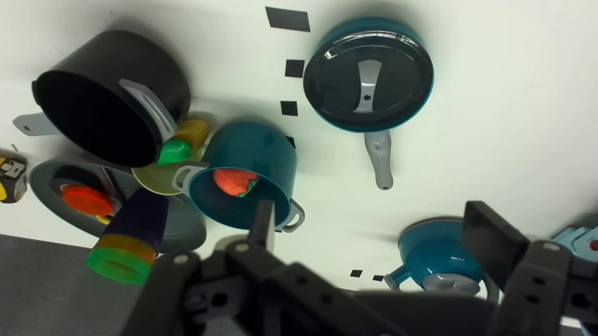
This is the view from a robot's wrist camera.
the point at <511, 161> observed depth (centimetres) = 40.5
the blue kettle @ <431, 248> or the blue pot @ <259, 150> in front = blue pot
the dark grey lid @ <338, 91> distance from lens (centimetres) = 33.0
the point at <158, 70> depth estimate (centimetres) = 31.4
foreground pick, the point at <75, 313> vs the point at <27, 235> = point at <27, 235>
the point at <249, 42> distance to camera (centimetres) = 33.2
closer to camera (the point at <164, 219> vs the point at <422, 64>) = point at <422, 64>
